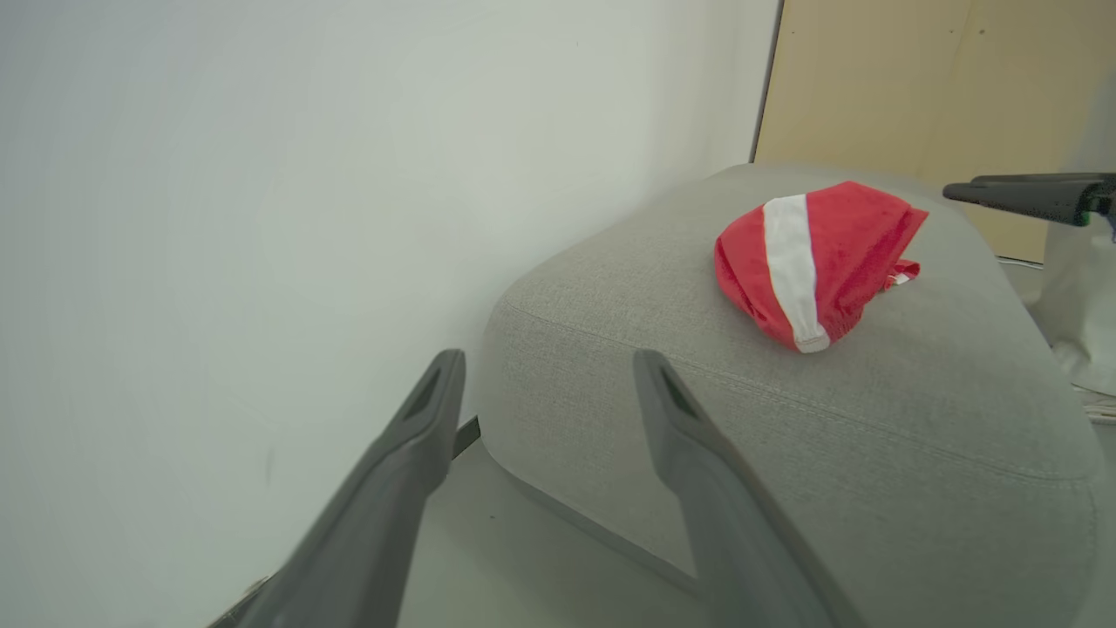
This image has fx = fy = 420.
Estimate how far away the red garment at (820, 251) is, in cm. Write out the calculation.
Physical size ≈ 13.1 cm
Edge pixels: (747, 312), (890, 194)
Size in the image = √((890 - 747)² + (312 - 194)²) = 185 px
Distance from the camera = focal length · physical size / size in the image = 420 · 13.1 / 185 = 29.7 cm
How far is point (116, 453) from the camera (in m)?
0.31
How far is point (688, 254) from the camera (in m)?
0.47
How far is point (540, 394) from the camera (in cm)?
42.3
